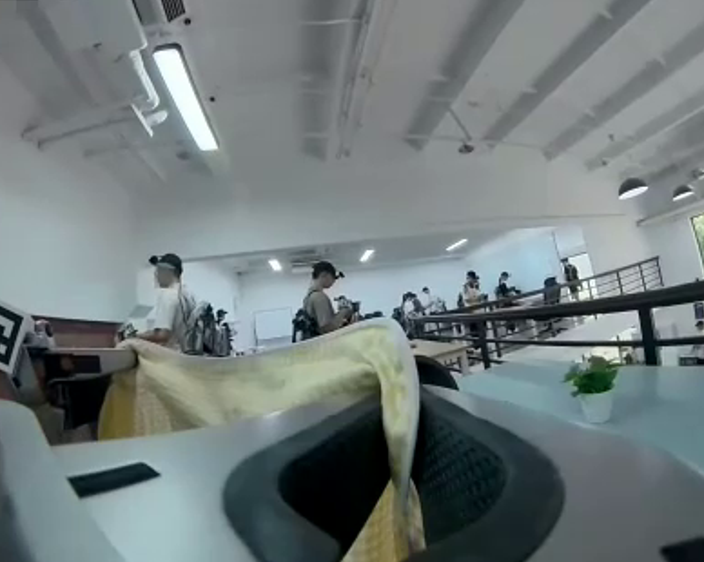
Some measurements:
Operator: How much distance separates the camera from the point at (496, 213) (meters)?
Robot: About 4.014 m
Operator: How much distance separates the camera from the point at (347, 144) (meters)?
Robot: About 3.387 m
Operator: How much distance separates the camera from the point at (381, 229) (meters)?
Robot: About 3.723 m
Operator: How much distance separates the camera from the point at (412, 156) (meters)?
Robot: About 3.924 m
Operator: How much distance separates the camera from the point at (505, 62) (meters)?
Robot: About 2.378 m
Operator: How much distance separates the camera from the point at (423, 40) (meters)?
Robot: About 2.096 m
